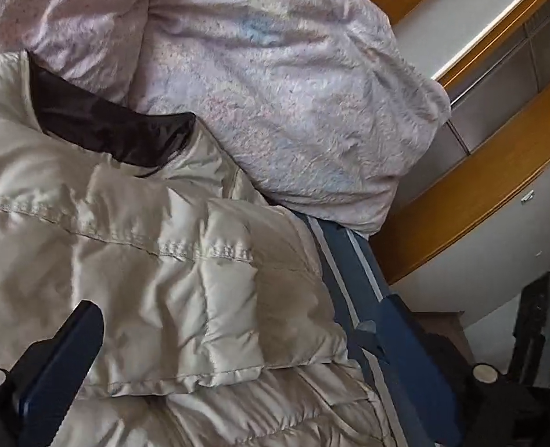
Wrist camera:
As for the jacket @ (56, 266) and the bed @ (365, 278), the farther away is the bed.
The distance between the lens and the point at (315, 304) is 34 centimetres.
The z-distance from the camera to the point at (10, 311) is 13 centimetres.
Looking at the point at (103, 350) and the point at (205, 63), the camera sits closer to the point at (103, 350).
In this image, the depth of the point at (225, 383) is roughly 22 centimetres.
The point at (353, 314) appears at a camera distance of 53 centimetres.
